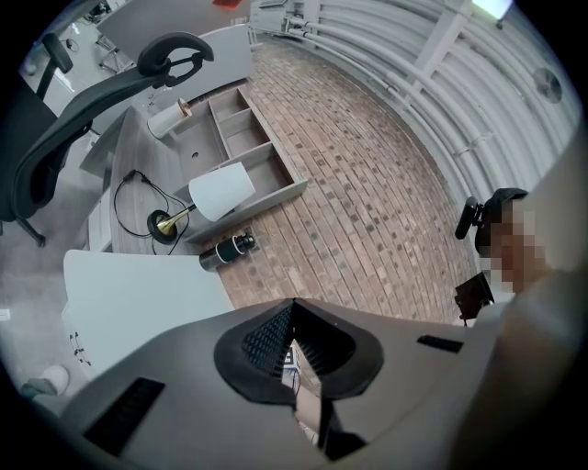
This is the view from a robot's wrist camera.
Q1. Guess how far pixel <231, 191> is from the lens.
A: 0.853 metres
B: 0.390 metres
C: 1.869 metres
A1. B

Q2. Depth-wise, how much farther is pixel <352, 112> than pixel <280, 196>?
A: 0.228 metres
B: 0.056 metres
C: 0.113 metres
A2. A

Q3. Give me the depth of pixel <219, 141>.
A: 0.075 metres
B: 0.341 metres
C: 0.160 metres
D: 0.725 metres
A3. D

Q4. So how far is pixel <378, 251> from pixel <219, 141>?
A: 2.460 metres
B: 0.247 metres
C: 0.531 metres
D: 1.143 metres
A4. D

